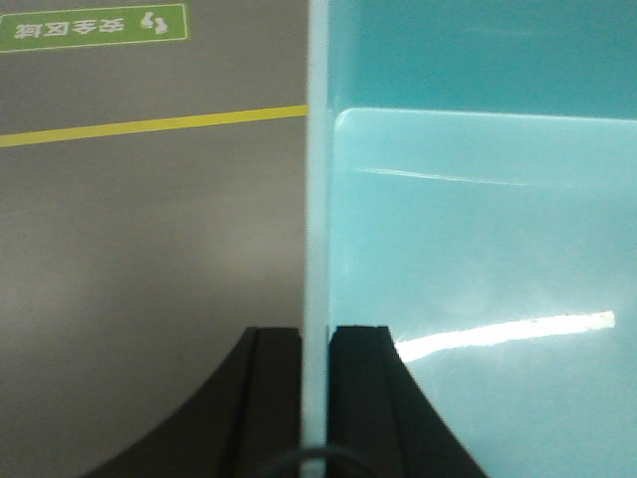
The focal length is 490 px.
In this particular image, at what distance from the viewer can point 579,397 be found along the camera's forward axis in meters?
0.19

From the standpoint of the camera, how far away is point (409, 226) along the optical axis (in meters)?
0.21

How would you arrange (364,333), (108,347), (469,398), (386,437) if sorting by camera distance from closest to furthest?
(386,437)
(364,333)
(469,398)
(108,347)

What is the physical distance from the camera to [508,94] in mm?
213

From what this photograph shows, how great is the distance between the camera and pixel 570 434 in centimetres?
18.3

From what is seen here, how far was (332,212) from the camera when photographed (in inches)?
8.15

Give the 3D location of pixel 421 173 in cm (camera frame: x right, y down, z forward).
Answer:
(5.0, -1.9, 21.4)

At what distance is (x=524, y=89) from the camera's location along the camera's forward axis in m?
0.21

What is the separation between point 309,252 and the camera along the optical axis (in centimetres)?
10.3

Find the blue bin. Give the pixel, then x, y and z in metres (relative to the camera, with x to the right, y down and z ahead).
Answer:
[478, 230], at (0.071, 0.005, 0.207)

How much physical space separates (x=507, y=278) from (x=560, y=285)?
2.2cm

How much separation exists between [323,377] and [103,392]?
1225 mm

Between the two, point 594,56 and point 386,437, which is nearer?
point 386,437

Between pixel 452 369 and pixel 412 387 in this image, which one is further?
pixel 452 369

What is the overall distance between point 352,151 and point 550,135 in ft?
0.29

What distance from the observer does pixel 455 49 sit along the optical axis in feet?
0.64

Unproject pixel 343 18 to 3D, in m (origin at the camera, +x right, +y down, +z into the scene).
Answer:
(0.013, -0.068, 0.169)

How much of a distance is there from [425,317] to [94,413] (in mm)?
1141
